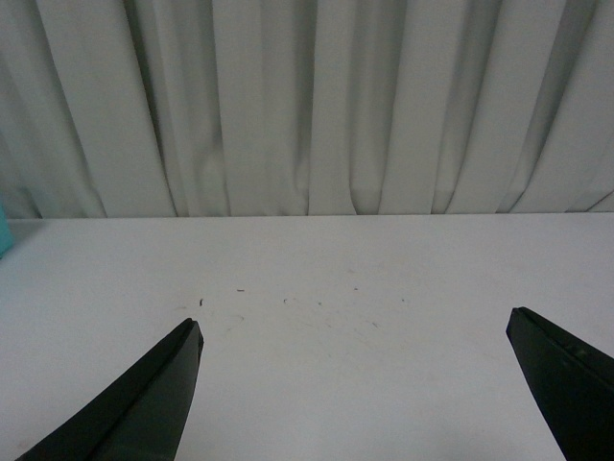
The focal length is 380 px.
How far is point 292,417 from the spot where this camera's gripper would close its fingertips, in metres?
0.303

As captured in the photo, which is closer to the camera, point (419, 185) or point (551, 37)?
point (551, 37)

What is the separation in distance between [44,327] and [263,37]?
0.463 m

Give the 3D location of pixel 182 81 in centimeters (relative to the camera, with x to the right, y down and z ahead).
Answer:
(-17.8, -22.0, 54.3)

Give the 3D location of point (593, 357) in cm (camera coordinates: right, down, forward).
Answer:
(5.8, 2.5, 7.7)

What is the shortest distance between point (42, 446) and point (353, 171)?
605 mm

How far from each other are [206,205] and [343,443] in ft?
1.504

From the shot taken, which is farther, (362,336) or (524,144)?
(524,144)

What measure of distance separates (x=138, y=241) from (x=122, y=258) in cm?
5.3

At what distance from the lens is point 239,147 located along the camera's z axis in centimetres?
59.4

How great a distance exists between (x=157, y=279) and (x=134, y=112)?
247 millimetres

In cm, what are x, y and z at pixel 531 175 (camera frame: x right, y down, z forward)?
(38.0, -10.1, 64.1)

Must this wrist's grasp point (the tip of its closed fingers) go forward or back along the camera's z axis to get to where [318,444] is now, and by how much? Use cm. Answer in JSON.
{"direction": "forward", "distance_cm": 24.0}

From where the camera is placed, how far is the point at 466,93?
570mm

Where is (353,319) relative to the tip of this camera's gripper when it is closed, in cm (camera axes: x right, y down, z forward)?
(4.9, 8.2, 37.3)

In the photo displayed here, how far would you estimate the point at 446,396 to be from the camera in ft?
1.249

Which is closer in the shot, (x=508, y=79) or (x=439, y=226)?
(x=508, y=79)

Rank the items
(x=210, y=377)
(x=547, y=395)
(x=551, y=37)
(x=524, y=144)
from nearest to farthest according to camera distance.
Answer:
(x=547, y=395) → (x=210, y=377) → (x=551, y=37) → (x=524, y=144)

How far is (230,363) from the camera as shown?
416 millimetres

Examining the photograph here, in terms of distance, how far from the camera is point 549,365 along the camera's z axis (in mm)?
83

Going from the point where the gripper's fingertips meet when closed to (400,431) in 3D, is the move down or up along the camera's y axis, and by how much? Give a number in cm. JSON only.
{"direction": "down", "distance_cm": 15.9}

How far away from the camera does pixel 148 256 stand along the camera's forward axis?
0.600 m

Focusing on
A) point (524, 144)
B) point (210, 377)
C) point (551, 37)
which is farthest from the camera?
point (524, 144)

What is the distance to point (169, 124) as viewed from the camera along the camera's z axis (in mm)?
585

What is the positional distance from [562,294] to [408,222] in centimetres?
26.4

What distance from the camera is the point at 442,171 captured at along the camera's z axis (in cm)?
64.0

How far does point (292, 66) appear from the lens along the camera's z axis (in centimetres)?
53.8
